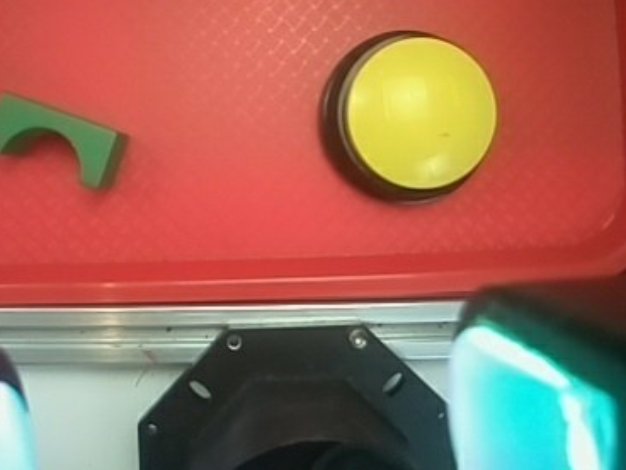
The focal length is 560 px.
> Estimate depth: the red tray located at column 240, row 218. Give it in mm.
286 mm.
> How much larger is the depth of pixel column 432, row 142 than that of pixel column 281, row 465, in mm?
58 mm.
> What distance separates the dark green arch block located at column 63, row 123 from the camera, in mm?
246 mm.
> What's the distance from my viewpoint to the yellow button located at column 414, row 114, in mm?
261 mm.
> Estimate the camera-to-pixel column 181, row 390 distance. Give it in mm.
272 mm.
